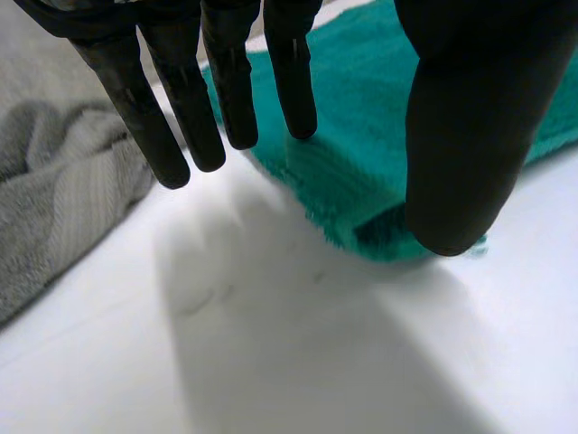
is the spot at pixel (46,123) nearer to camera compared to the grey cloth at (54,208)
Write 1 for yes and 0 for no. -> 0
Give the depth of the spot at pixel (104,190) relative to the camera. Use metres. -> Approx. 0.235 metres.
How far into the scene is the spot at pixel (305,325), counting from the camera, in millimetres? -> Approx. 128 millimetres.
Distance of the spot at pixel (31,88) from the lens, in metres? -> Approx. 0.561 metres.
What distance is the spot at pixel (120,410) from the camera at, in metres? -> Approx. 0.129 metres.
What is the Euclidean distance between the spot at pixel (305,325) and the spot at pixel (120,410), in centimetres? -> Approx. 7.5 centimetres.
